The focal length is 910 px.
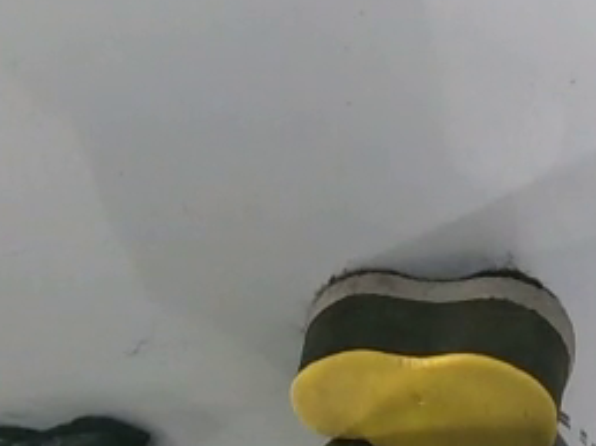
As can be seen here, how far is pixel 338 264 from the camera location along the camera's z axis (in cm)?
13.1

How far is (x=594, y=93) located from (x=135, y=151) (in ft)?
0.20

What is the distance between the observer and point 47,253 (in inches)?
5.05

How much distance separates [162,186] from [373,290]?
0.03 m

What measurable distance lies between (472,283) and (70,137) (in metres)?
0.05

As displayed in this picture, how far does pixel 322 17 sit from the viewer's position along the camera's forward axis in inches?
4.40

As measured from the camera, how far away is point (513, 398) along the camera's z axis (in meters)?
0.11

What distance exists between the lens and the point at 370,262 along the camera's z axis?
13.1 centimetres

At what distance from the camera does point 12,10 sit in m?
0.11

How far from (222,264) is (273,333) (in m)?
0.01

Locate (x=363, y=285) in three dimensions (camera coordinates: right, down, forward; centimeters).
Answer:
(0.9, 0.9, 12.6)

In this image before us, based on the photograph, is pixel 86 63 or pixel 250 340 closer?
pixel 86 63

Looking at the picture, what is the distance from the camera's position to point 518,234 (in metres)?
0.13

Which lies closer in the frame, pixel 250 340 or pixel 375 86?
pixel 375 86

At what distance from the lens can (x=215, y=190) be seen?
0.406ft

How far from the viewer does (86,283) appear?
0.13 meters

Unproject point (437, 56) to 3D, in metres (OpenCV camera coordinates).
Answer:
(0.018, -0.021, 0.116)

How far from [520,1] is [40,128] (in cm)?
6.0

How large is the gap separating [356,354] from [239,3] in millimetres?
43

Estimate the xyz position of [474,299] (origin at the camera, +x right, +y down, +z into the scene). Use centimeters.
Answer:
(2.3, 1.0, 11.9)
